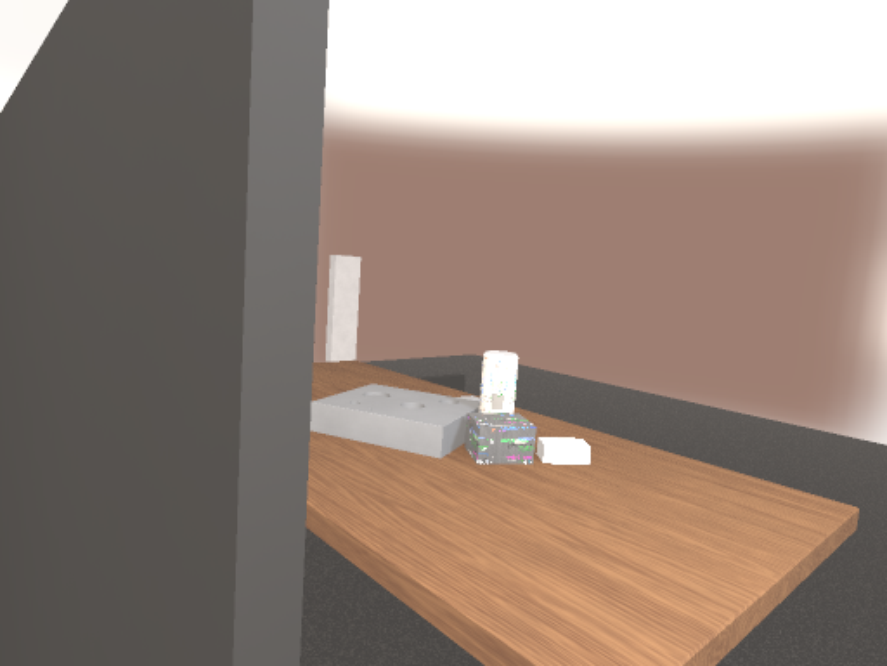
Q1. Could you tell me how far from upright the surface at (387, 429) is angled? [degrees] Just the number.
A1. 0

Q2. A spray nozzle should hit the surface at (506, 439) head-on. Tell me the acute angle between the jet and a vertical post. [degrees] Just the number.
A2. 90

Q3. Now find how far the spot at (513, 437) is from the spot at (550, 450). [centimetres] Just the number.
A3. 6

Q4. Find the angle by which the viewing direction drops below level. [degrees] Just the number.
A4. 6

